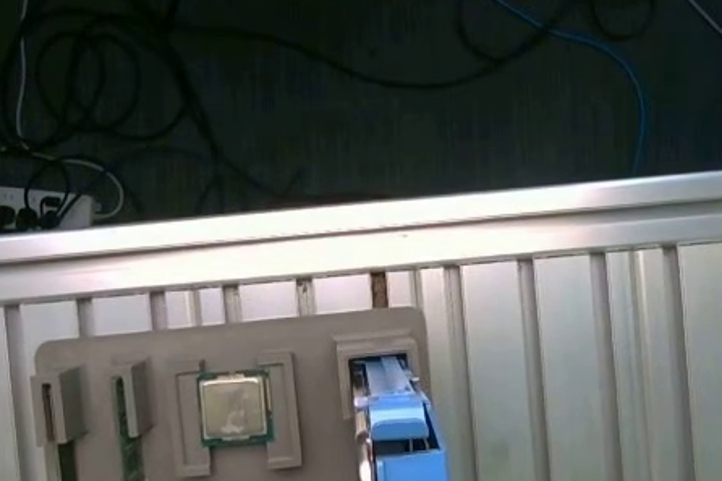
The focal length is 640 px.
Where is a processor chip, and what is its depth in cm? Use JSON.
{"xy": [232, 399], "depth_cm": 32.3}
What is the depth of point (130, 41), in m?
1.135
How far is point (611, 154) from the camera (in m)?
1.149
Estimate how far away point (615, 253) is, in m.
0.344
